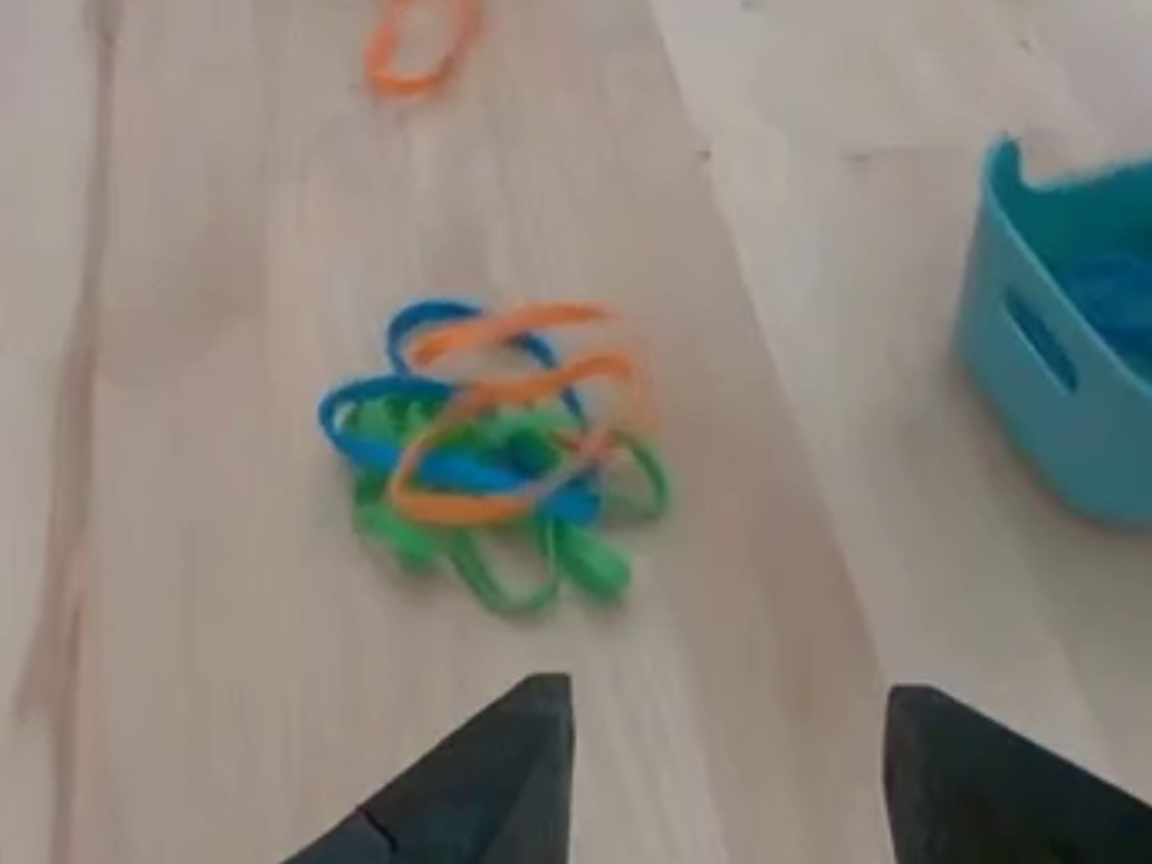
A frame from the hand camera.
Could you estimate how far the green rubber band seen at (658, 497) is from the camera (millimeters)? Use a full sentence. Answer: The green rubber band seen at (658, 497) appears at a camera distance of 282 mm.
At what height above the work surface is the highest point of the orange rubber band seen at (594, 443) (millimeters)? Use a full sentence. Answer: Measured up from the work surface, the highest point of the orange rubber band seen at (594, 443) is at 24 mm.
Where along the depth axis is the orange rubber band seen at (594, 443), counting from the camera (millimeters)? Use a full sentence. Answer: The range from the camera to the orange rubber band seen at (594, 443) is 275 mm.
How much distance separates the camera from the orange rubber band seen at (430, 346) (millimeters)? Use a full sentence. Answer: Looking through the camera, the orange rubber band seen at (430, 346) is about 302 mm away.
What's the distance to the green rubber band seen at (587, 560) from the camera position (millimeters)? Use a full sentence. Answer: The range from the camera to the green rubber band seen at (587, 560) is 265 mm.
